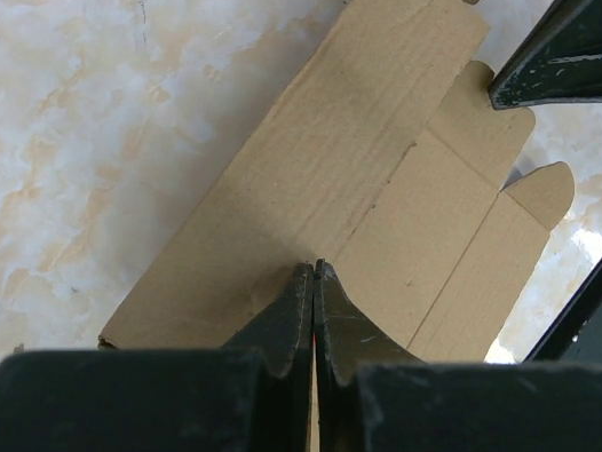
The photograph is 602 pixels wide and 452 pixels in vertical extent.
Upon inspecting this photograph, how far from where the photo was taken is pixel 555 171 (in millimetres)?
280

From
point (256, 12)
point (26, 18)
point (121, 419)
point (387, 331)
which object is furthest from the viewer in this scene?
point (387, 331)

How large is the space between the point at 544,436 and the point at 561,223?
314 millimetres

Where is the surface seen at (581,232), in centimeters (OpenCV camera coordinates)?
(19.6, 0.5, 30.4)

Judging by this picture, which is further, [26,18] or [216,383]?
[26,18]

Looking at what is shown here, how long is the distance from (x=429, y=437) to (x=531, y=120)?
29.1cm

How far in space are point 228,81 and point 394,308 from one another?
0.156 meters

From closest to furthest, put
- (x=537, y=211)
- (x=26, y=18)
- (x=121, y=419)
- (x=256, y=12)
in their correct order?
(x=121, y=419) → (x=26, y=18) → (x=256, y=12) → (x=537, y=211)

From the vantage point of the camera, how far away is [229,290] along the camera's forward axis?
0.478 ft

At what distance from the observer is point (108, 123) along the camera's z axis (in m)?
0.219

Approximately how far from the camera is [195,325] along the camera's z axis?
143 millimetres

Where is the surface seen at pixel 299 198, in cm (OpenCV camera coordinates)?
(0.0, -0.9, 15.1)

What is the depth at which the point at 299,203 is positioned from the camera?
0.151 metres

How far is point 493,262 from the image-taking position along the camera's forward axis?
0.914 feet

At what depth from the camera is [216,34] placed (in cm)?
23.2

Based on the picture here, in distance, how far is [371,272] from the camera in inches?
10.07

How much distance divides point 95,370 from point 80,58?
22.2 centimetres

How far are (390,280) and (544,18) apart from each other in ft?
0.515

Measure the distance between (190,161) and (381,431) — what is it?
0.214 metres

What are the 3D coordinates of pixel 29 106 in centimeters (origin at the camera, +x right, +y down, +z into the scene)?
(-12.7, -5.6, 20.9)

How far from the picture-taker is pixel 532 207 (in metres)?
0.285

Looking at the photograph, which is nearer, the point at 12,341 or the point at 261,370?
the point at 261,370

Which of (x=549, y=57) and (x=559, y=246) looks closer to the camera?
(x=549, y=57)
